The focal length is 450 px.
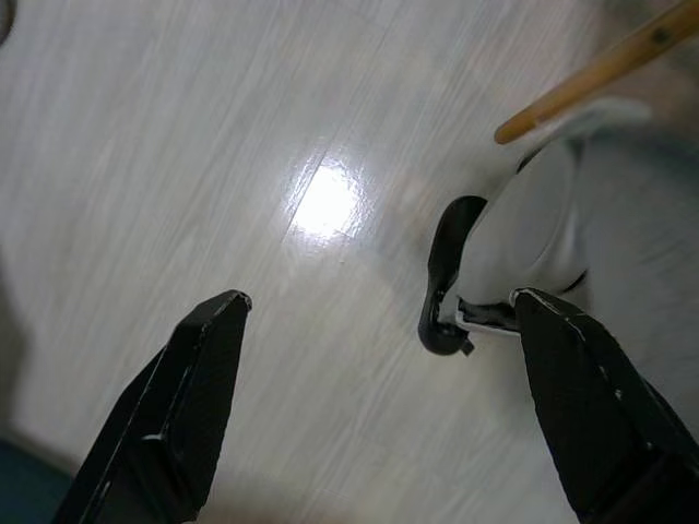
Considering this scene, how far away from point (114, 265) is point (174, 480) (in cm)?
58.7

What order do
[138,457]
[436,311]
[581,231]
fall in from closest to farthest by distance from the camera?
1. [138,457]
2. [581,231]
3. [436,311]

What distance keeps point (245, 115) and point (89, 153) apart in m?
0.204

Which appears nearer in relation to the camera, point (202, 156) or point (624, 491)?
point (624, 491)

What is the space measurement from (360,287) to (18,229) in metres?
0.460

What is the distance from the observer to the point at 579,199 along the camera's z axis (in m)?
0.195

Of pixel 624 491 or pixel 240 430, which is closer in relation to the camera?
pixel 624 491

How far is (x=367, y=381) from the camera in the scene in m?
0.576

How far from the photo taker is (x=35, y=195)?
0.568 metres

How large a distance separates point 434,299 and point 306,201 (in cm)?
19.7

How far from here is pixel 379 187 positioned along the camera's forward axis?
0.540 metres

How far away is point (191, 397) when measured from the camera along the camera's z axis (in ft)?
0.243

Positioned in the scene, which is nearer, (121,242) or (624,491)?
(624,491)

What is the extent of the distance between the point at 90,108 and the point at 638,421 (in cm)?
63.7

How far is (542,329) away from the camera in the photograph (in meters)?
0.097

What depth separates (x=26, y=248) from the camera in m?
0.583

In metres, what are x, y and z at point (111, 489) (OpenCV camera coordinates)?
(-0.033, 0.031, 0.060)

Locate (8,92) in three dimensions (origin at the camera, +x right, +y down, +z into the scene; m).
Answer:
(-0.438, -0.215, 0.562)

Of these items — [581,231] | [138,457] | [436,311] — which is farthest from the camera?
[436,311]

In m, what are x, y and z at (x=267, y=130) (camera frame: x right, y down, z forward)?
(-0.105, -0.160, 0.541)

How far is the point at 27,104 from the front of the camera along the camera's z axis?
21.91 inches

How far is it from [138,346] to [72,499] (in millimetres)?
600

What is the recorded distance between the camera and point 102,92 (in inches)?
21.17
